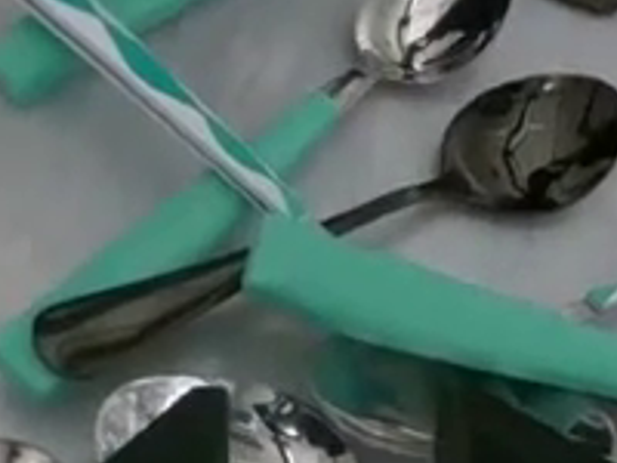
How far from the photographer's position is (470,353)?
0.216m

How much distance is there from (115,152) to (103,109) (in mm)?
15

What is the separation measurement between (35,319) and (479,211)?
120 millimetres

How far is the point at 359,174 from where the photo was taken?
0.260 metres

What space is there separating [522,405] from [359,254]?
49mm

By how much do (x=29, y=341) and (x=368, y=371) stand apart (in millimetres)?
72

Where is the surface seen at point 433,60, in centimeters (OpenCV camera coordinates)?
(3.3, -4.6, 27.4)

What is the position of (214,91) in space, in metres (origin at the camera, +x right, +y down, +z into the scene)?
(-0.026, -0.038, 0.267)

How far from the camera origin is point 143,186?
0.243 m

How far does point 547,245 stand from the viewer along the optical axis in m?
0.259

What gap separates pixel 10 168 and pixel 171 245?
0.164 feet

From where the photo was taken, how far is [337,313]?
21.0 centimetres

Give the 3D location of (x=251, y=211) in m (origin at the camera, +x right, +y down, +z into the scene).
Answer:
(-0.014, -0.005, 0.231)

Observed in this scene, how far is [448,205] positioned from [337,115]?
0.037m

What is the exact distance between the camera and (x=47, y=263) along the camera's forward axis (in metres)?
0.226

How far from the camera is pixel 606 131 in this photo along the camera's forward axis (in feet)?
0.877

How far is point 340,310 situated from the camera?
211 millimetres

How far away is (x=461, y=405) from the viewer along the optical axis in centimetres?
10.0
